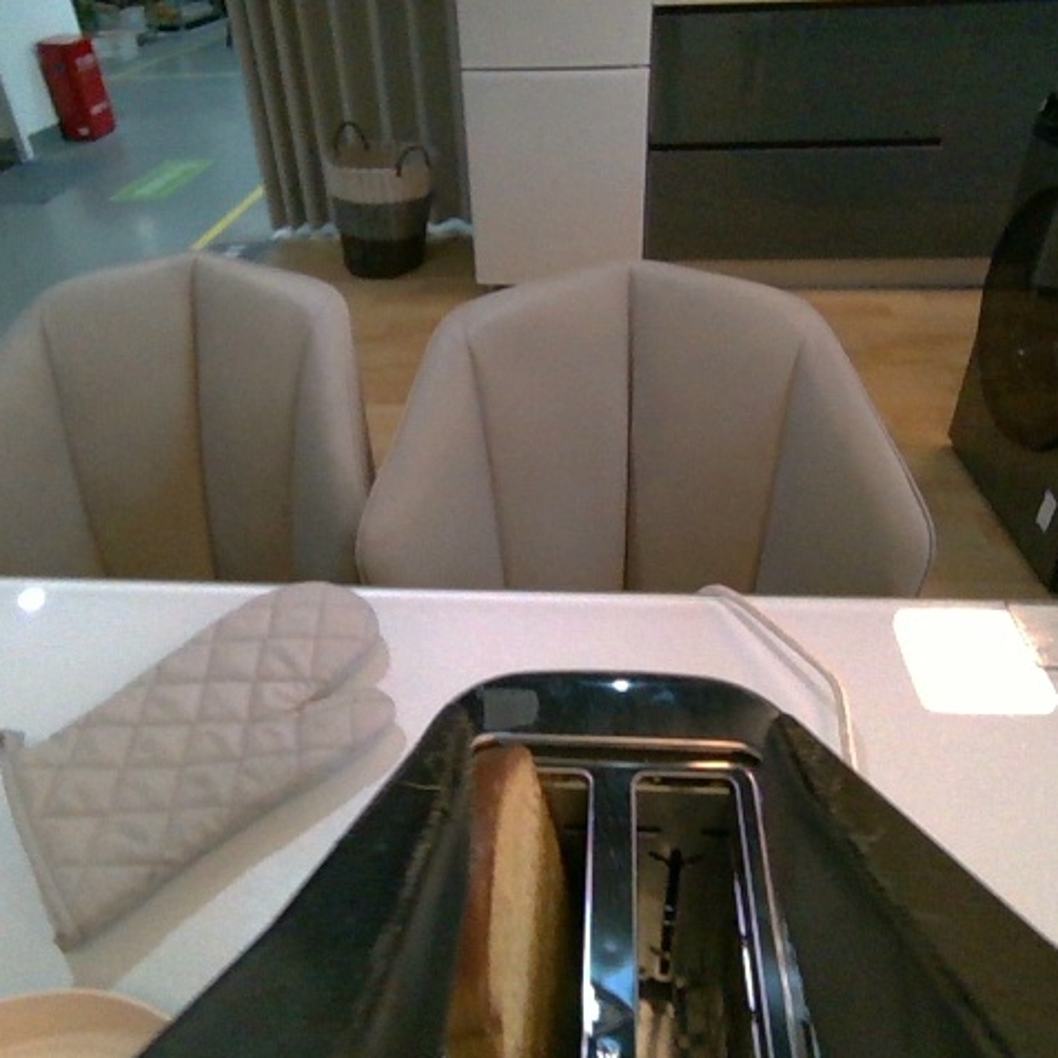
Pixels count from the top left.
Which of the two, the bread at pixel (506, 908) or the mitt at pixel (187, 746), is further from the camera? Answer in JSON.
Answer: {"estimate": "mitt"}
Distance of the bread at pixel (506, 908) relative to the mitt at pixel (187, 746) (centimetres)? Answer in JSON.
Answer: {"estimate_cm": 35.5}
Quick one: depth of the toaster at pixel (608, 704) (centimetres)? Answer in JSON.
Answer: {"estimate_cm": 35.2}
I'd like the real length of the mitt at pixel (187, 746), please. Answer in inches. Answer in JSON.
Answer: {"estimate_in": 9.7}
